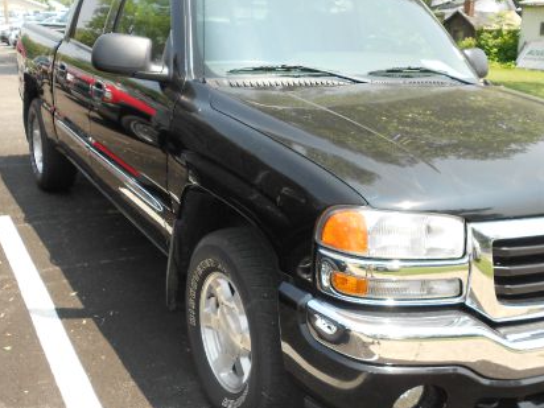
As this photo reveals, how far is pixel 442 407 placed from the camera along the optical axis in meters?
2.18

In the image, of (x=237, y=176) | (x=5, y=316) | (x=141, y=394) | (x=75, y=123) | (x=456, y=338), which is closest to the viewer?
(x=456, y=338)

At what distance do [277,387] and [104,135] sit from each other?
2.22 meters

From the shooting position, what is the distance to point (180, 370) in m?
3.33

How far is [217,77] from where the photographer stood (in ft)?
10.2

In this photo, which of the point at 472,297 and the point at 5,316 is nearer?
the point at 472,297

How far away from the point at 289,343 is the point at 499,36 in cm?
3563

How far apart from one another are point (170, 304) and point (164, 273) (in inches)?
50.9

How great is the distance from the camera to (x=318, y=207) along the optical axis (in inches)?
85.8

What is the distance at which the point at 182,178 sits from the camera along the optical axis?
3.05 meters

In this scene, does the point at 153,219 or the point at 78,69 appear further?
the point at 78,69

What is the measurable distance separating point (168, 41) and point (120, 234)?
7.42 ft

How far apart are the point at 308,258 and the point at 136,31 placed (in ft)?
7.25

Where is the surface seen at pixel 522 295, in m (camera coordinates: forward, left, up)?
(2.23, -0.84, -0.31)

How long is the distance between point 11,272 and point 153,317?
1.23 m

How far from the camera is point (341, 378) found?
83.8 inches

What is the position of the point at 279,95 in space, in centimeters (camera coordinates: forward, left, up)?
(294, -3, 47)

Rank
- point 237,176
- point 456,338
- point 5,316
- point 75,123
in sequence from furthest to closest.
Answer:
point 75,123
point 5,316
point 237,176
point 456,338

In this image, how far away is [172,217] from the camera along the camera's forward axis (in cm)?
327

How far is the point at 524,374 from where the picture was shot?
2167mm

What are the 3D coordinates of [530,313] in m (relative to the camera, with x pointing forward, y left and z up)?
(2.22, -0.86, -0.37)

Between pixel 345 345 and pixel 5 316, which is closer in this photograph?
pixel 345 345

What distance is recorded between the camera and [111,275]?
447 cm
